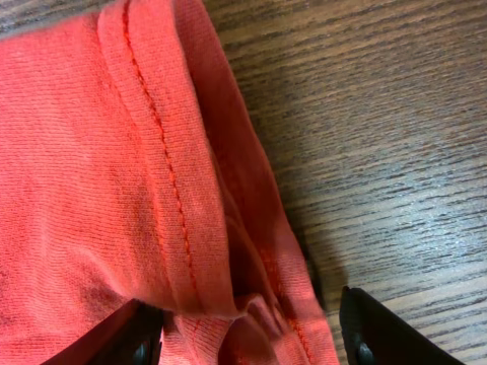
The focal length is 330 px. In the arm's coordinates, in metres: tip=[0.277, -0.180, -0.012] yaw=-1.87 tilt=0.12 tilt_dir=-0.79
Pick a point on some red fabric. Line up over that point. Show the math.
Red fabric: pixel (109, 203)
Spot straight below the gripper: (257, 302)
Offset right in the picture ≈ -0.036 m
Offset up in the picture ≈ 0.034 m
Picture right, in the arm's axes = (cos(yaw), sin(yaw)) = (cos(-1.87), sin(-1.87)) = (-0.295, -0.956)
Picture up, in the arm's axes = (-sin(yaw), cos(yaw)) = (0.956, -0.295)
Move = offset right · picture right + offset up · picture up = -0.036 · (-0.295, -0.956) + 0.034 · (0.956, -0.295) = (0.043, 0.024) m
Goal = tip + move = (0.277, -0.180) + (0.043, 0.024) = (0.320, -0.156) m
Distance to move = √(0.043² + 0.024²) = 0.049 m
Lined up before moving (within 0.02 m)? 0.049 ≥ 0.02, so no
